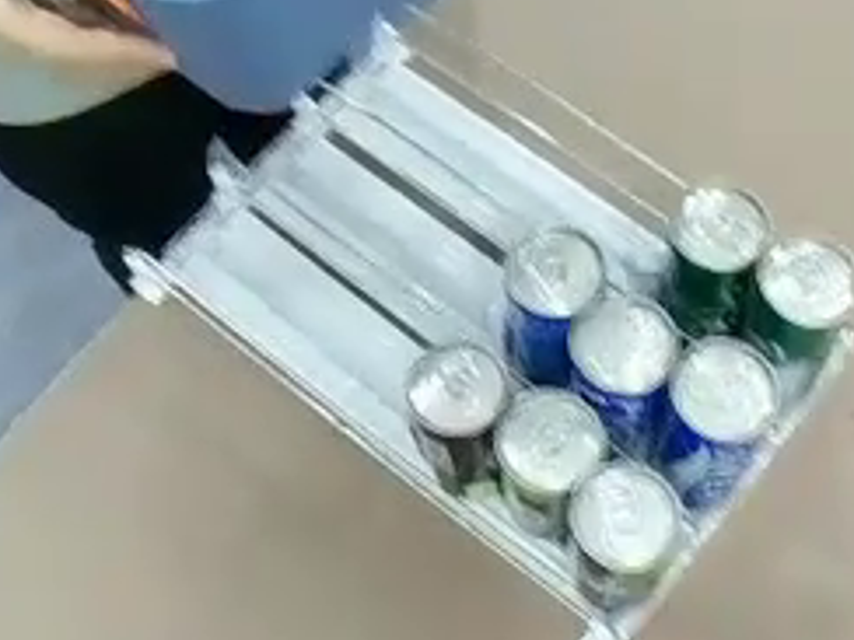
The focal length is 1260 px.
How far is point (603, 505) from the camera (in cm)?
59.3
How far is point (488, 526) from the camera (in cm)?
71.0
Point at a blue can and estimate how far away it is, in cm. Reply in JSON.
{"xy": [719, 389], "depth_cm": 59.5}
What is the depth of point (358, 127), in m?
0.817
